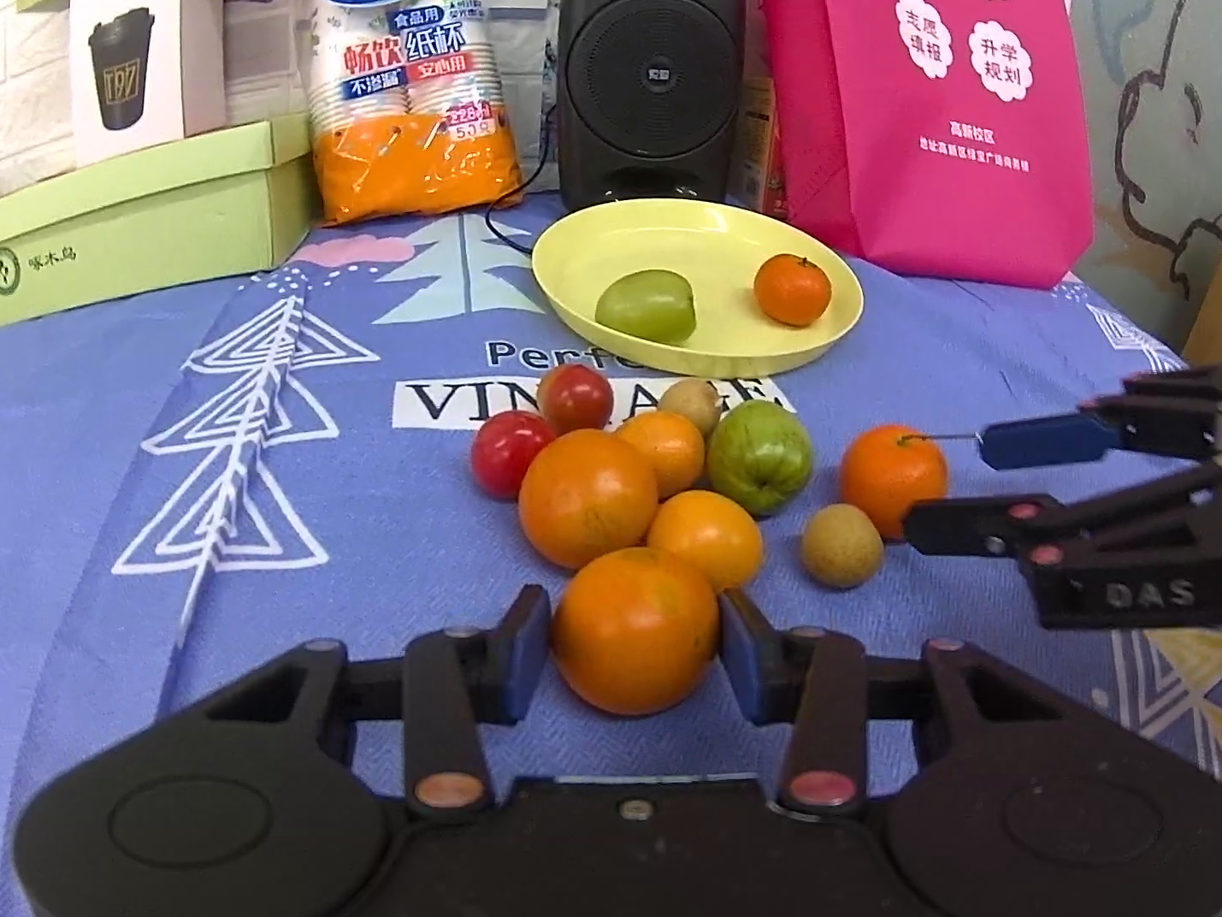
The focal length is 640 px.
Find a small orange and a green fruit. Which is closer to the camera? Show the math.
Small orange: pixel (792, 289), depth ≈ 33.6 cm
Green fruit: pixel (646, 304), depth ≈ 29.3 cm
Compare the depths: 29.3 < 33.6
Answer: green fruit
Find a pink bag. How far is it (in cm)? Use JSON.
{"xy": [927, 82], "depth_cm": 39.5}
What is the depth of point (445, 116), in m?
0.40
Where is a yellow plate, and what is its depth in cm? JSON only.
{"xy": [636, 240], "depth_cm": 41.2}
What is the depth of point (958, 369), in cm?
33.8
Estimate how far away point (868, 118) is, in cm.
37.6
